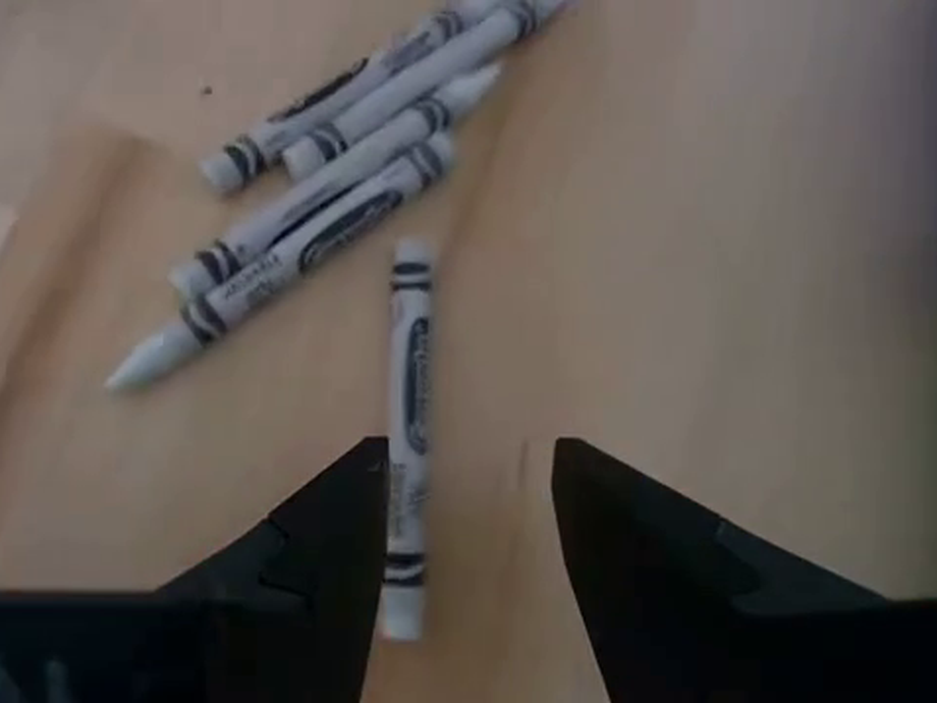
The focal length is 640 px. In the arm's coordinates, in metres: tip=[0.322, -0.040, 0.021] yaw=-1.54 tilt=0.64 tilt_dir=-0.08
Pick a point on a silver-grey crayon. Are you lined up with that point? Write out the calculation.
Silver-grey crayon: pixel (409, 432)
Where the gripper would land if lowered straight down: (456, 485)
Error right in the image ≈ -0.011 m
Error up in the image ≈ 0.010 m
Image right, in the arm's axes = (cos(yaw), sin(yaw)) = (cos(-1.54), sin(-1.54)) = (0.031, -1.000)
Image up, in the arm's axes = (-sin(yaw), cos(yaw)) = (1.000, 0.031)
Move = error right × image right + error up × image up = -0.011 × (0.031, -1.000) + 0.010 × (1.000, 0.031) = (0.010, 0.011) m
New position = tip + move = (0.322, -0.040) + (0.010, 0.011) = (0.332, -0.029) m
Length of the move = √(0.010² + 0.011²) = 0.015 m
Lined up (within 0.02 m)? 0.015 < 0.02, so yes
